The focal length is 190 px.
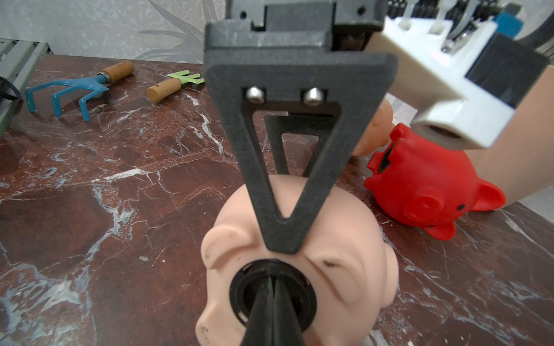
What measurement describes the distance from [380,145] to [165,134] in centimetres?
33.3

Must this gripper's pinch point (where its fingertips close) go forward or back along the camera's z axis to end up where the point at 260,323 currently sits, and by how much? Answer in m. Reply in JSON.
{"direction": "back", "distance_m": 0.029}

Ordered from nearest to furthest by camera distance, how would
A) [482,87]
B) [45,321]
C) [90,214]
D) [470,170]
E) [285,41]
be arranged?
[285,41] → [482,87] → [45,321] → [90,214] → [470,170]

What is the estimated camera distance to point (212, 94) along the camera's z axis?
0.07m

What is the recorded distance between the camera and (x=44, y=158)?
21.5 cm

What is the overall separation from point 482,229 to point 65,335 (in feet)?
1.56

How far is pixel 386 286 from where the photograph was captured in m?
0.11

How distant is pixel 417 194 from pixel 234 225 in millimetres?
208

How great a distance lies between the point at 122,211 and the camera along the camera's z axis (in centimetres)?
19.0

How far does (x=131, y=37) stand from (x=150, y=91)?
29.7 centimetres

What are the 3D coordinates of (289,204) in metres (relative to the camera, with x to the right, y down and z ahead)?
(0.010, 0.014, 0.101)

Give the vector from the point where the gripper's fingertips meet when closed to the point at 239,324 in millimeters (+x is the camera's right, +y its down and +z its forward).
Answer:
(-17, 22, 6)

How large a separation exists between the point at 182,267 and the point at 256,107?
0.15 metres

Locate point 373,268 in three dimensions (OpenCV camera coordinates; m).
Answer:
(0.050, 0.043, 0.094)

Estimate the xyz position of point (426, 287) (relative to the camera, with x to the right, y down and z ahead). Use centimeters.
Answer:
(16.2, 10.9, 20.1)

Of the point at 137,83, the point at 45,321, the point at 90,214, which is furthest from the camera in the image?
the point at 137,83

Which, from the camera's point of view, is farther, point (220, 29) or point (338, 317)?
point (338, 317)

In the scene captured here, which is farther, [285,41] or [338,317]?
[338,317]

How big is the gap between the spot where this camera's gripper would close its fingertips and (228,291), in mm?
23

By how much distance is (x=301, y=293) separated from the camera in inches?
3.55

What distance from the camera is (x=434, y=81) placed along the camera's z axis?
0.10 m

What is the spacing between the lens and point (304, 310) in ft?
0.30

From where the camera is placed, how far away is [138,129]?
0.938ft

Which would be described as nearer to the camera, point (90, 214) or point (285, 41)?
point (285, 41)

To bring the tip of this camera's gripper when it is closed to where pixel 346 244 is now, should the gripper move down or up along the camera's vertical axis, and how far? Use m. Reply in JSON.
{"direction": "up", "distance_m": 0.021}

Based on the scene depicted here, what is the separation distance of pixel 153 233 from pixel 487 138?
24.2 cm

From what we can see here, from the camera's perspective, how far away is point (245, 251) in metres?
0.09
